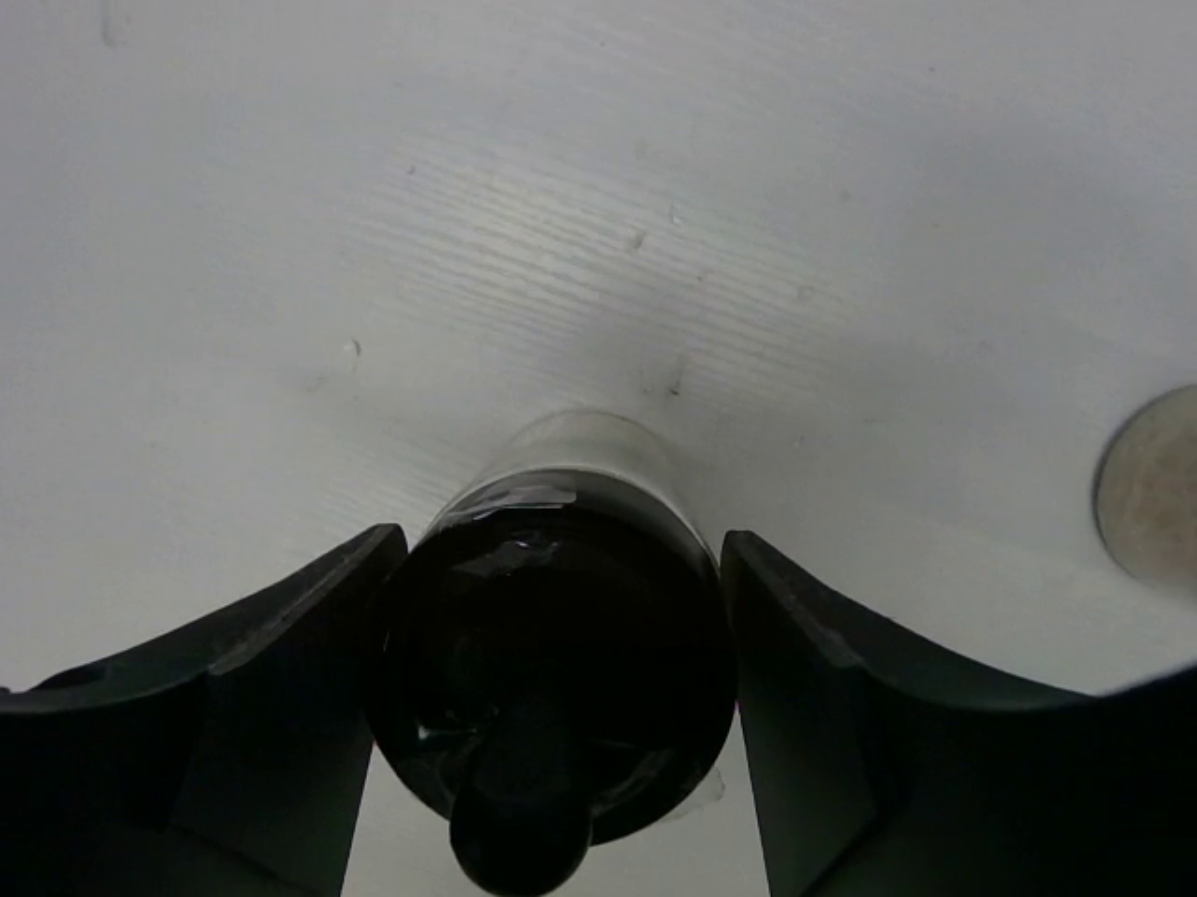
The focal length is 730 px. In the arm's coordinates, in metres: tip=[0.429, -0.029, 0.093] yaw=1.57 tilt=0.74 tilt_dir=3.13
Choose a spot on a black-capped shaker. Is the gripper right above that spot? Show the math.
Black-capped shaker: pixel (552, 673)
Going straight down, the gripper lands at: (562, 543)
Offset right in the picture ≈ -0.001 m
Offset up in the picture ≈ -0.007 m
Picture right, in the arm's axes = (cos(yaw), sin(yaw)) = (cos(1.57), sin(1.57)) = (0.001, 1.000)
Picture up, in the arm's axes = (-sin(yaw), cos(yaw)) = (-1.000, 0.001)
Move = offset right * picture right + offset up * picture up = -0.001 * (0.001, 1.000) + (-0.007) * (-1.000, 0.001) = (0.007, -0.001) m
New position = tip + move = (0.429, -0.029) + (0.007, -0.001) = (0.436, -0.030) m
Distance to move = sqrt(0.007^2 + (-0.001)^2) = 0.007 m
Lined up (within 0.02 m)? 0.007 < 0.02, so yes
